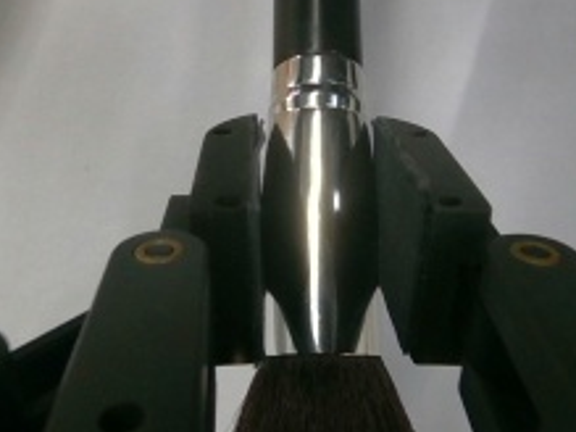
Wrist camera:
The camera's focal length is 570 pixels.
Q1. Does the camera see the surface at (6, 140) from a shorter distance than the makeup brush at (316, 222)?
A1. No

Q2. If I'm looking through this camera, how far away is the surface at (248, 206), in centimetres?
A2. About 9 centimetres

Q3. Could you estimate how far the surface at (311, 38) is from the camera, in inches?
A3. About 4 inches

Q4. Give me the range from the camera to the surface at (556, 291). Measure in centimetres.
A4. About 7 centimetres

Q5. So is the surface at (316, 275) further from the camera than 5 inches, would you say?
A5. No

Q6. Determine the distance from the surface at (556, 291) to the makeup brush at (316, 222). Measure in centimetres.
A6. About 4 centimetres

